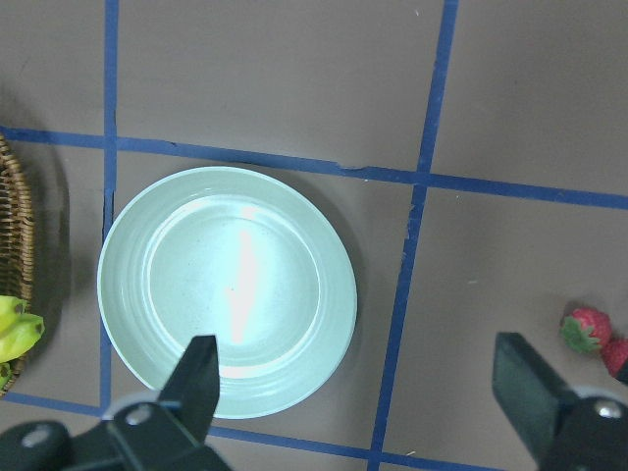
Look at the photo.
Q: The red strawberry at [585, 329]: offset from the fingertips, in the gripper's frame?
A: 17.3 cm to the right / 6.3 cm down / 16.1 cm forward
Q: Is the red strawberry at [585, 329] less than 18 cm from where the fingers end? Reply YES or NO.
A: NO
